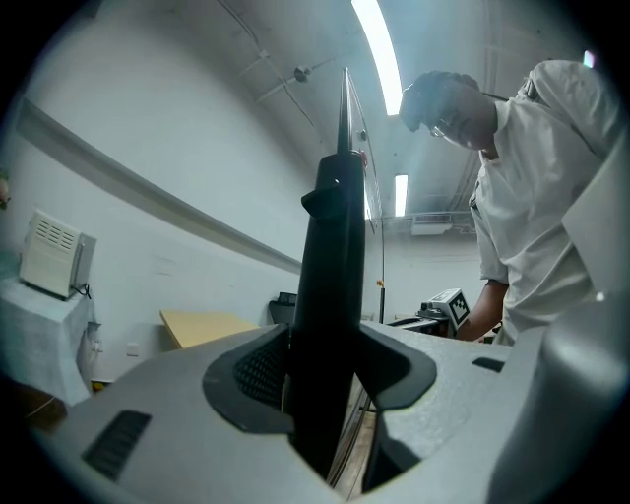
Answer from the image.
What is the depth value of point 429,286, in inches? Roughly 129.4 in
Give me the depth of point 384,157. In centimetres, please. Roughly 230.1 cm
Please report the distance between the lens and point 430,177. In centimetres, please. Roughly 247.8 cm
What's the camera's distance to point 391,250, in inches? Roughly 161.3 in
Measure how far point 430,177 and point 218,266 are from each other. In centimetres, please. Roughly 385.8 cm
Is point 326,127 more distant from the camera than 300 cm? Nope
